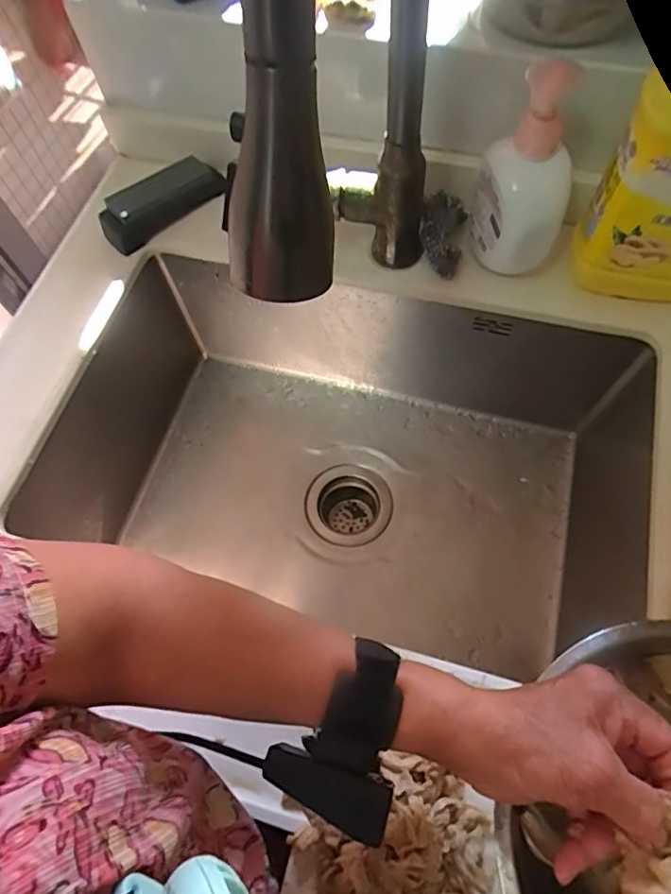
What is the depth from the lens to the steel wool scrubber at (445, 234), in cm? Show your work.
Opposite edges: (451, 194), (437, 274)
Actual span parallel to the image plane: about 8.0 cm
Span in pixels = sqrt((451 - 437)^2 + (274 - 194)^2) = 81 px
Focal length: about 530 px
Distance from the camera = focal length * actual span / span in pixels = 530 * 8.0 / 81 = 52.3 cm
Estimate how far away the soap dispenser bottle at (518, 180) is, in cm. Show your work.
Opposite edges: (555, 59), (501, 275)
Actual span parallel to the image plane: about 18.7 cm
Span in pixels = sqrt((555 - 501)^2 + (275 - 59)^2) = 223 px
Distance from the camera = focal length * actual span / span in pixels = 530 * 18.7 / 223 = 44.4 cm
